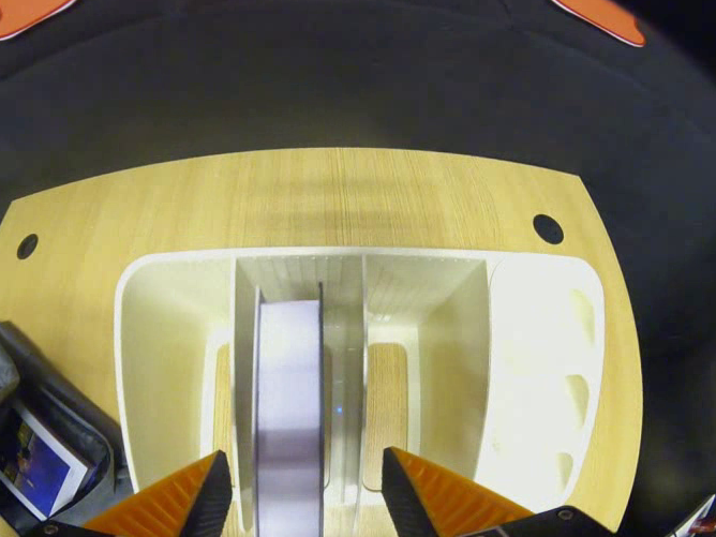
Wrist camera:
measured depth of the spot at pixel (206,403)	31.0 centimeters
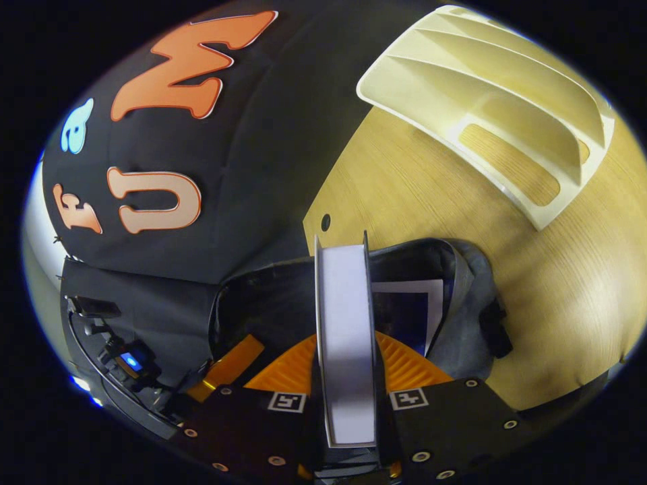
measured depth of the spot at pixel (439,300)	24.2 centimeters
